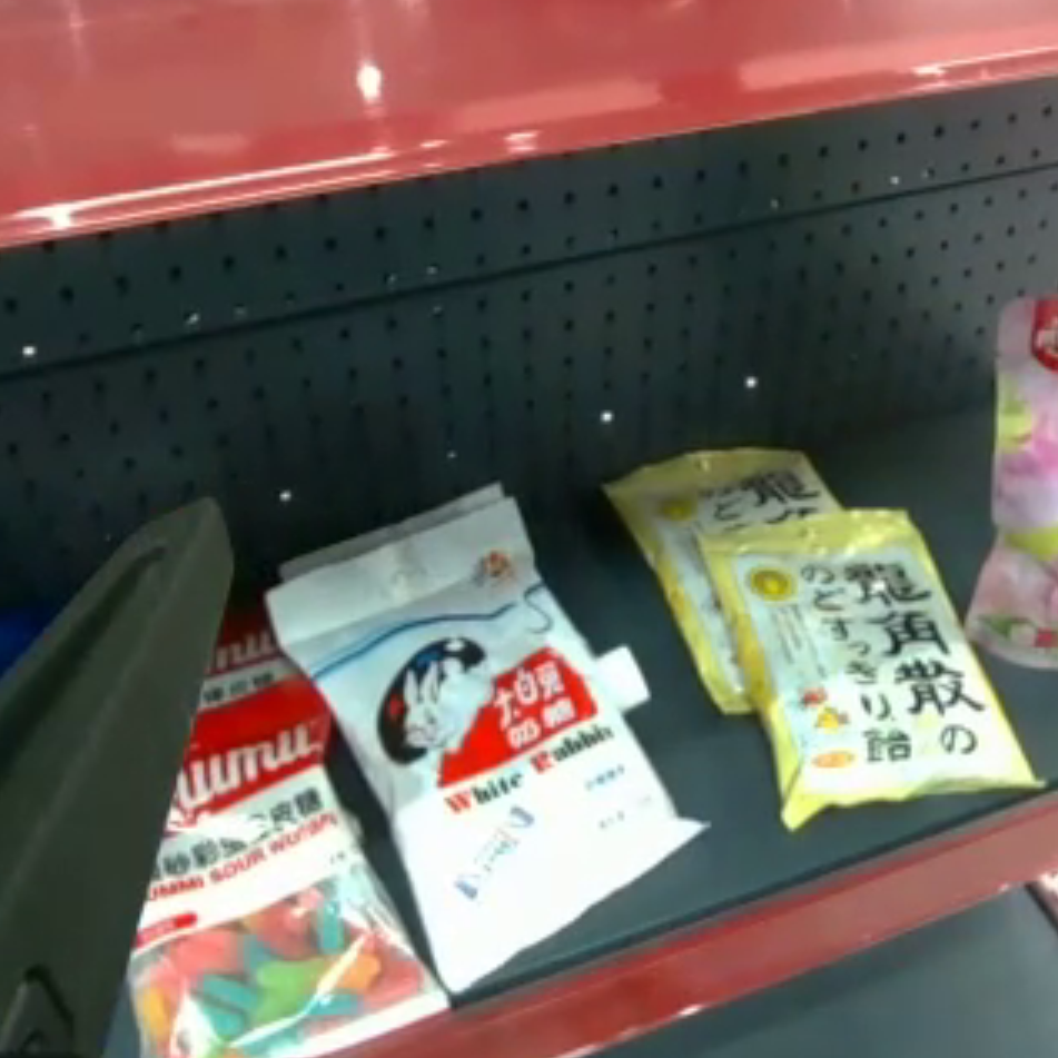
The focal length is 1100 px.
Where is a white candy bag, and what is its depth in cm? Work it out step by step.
Pixel: (432, 639)
Edge pixels: (390, 542), (577, 915)
Size in pixels = √((577 - 390)² + (915 - 542)²) = 417 px
Real size ≈ 21.3 cm
Depth = focal length × real size / size in pixels = 1100 × 21.3 / 417 = 56.2 cm
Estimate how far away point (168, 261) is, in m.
0.506
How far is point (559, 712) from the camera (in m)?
0.529
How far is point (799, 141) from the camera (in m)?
0.586
